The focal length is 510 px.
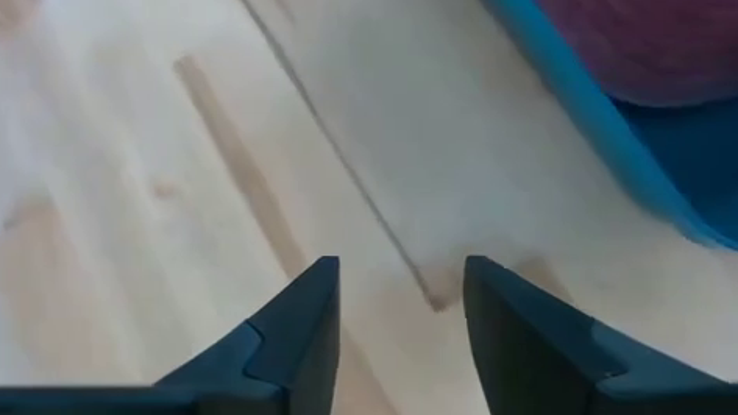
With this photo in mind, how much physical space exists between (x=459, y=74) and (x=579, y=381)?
152mm

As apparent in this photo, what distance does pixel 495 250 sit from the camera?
0.19 meters

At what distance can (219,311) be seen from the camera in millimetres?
215

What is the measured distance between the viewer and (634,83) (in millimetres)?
155

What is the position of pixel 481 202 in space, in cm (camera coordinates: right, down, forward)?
(4.2, -0.2, 18.9)

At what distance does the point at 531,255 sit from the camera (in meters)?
0.18

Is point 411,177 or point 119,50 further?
point 119,50

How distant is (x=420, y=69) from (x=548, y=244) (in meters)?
0.08

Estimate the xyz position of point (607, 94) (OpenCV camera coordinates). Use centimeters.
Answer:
(7.7, -3.6, 16.3)

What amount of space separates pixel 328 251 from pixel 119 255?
0.10 meters

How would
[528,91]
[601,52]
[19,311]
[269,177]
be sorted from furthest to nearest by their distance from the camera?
[19,311] → [269,177] → [528,91] → [601,52]

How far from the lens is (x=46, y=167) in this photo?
0.812 ft

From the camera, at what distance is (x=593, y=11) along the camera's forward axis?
0.15m

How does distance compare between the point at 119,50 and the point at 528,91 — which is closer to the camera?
the point at 528,91

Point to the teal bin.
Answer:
[599, 138]

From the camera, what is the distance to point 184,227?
223mm

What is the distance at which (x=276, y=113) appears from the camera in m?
0.21

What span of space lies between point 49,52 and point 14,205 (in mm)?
79
